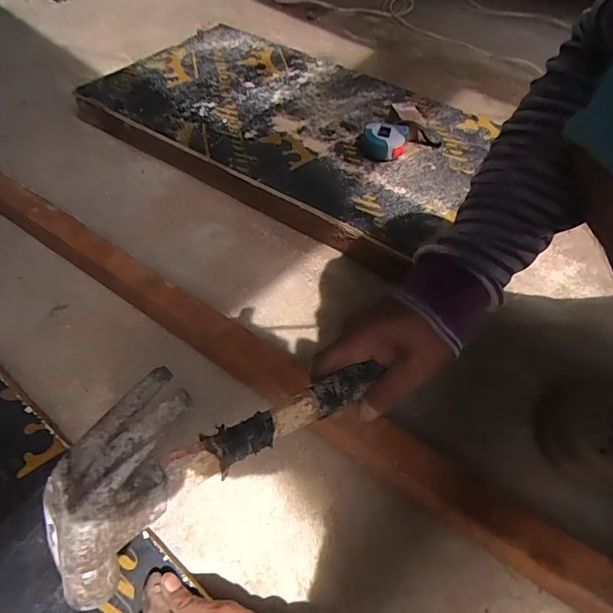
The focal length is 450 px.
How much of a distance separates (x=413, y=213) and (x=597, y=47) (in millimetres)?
346

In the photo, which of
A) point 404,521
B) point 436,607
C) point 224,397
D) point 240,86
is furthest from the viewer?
point 240,86

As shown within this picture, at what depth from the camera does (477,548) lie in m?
0.439

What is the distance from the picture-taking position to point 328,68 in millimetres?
933

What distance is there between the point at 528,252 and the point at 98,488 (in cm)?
31.5

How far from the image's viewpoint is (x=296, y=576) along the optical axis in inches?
16.58

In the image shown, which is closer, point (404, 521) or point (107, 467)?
point (107, 467)

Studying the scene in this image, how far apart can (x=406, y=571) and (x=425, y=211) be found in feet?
1.517

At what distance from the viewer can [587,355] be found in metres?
0.590

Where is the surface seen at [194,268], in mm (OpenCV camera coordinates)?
(-158, -54, 637)

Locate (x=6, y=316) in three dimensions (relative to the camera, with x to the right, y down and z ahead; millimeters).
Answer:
(-386, 12, 579)

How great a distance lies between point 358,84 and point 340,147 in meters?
0.240

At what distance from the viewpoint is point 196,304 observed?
543 millimetres

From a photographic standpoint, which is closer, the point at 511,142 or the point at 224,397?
the point at 511,142

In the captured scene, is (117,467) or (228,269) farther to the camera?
(228,269)

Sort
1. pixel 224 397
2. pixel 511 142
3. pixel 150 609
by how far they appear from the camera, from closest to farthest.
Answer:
pixel 150 609, pixel 511 142, pixel 224 397

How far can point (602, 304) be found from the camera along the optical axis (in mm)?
639

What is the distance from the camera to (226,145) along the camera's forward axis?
28.82 inches

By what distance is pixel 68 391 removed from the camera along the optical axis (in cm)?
51.2

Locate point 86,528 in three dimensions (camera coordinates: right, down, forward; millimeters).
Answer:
(-99, 100, 202)

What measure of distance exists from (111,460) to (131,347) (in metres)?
0.380

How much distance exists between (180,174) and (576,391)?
66.9 cm

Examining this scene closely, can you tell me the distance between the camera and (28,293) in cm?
60.0
